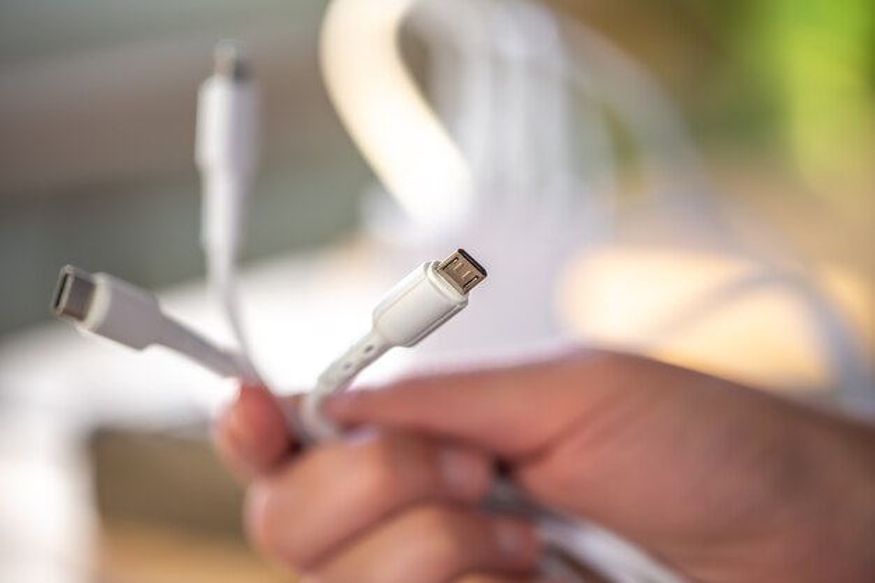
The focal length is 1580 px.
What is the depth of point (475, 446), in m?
0.368
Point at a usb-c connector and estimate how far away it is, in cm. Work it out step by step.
Position in the image: (137, 320)
Opposite edges: (58, 284), (257, 376)
Size in pixels = √((257 − 58)² + (376 − 284)²) = 219 px
Physical size ≈ 4.0 cm
Depth = focal length × physical size ÷ size in pixels = 1580 × 4.0 ÷ 219 = 28.9 cm
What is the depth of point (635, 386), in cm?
36.1
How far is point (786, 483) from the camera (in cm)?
36.3
